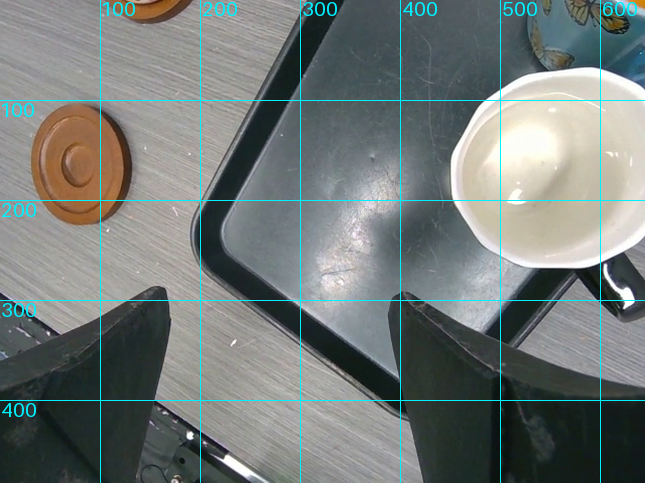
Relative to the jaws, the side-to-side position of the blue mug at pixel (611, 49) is 5.9 inches right.
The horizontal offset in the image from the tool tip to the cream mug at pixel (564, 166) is 6.9 inches right.
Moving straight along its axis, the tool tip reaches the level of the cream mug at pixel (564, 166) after 4.9 inches.
